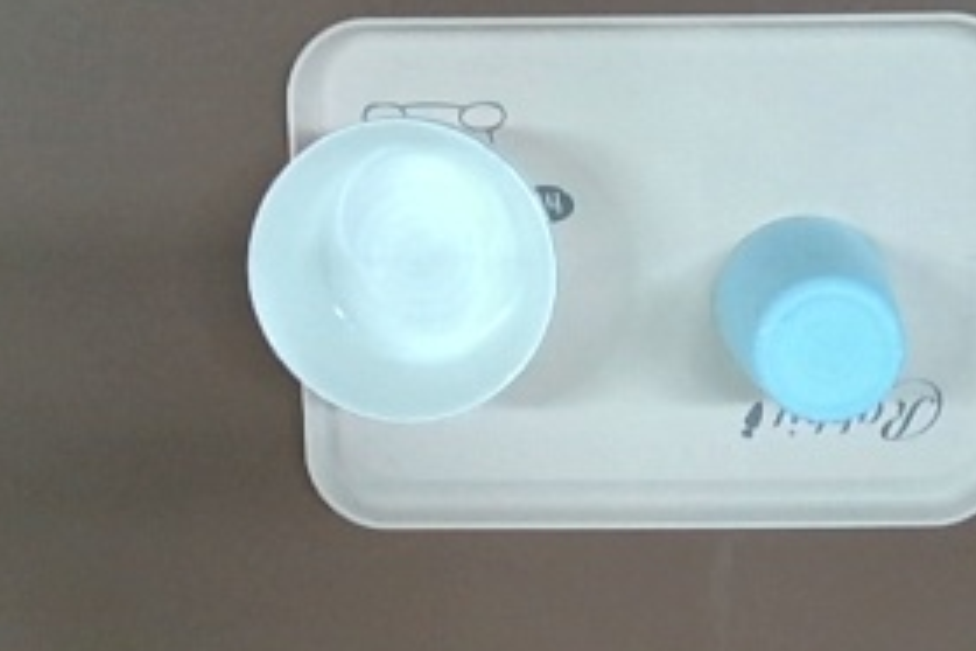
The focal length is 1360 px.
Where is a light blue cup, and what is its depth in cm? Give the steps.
Position in the image: (806, 302)
Opposite edges: (729, 348), (888, 295)
Size in pixels = √((888 − 729)² + (348 − 295)²) = 168 px
Physical size ≈ 6.4 cm
Depth = focal length × physical size / size in pixels = 1360 × 6.4 / 168 = 51.8 cm
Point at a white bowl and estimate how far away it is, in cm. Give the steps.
Position in the image: (400, 243)
Opposite edges: (250, 269), (554, 269)
Size in pixels = 554 − 250 = 304 px
Physical size ≈ 11.8 cm
Depth = focal length × physical size / size in pixels = 1360 × 11.8 / 304 = 52.8 cm
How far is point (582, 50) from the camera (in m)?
0.562
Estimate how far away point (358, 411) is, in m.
0.534
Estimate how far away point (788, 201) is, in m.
0.572
